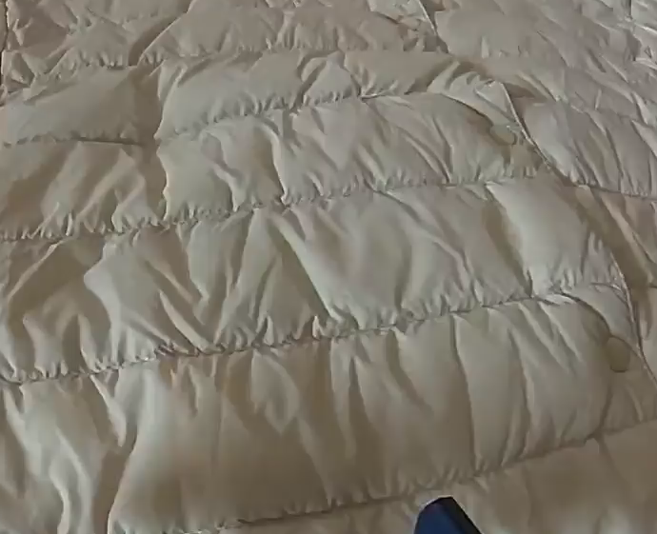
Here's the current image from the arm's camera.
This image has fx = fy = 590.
Let me know the depth of pixel (25, 33).
227 mm

How far back from the lens is pixel (509, 390)?
152 mm

How far is it from pixel (620, 15) over to pixel (615, 297)?
305 mm

please estimate depth for pixel (615, 297)
177 mm

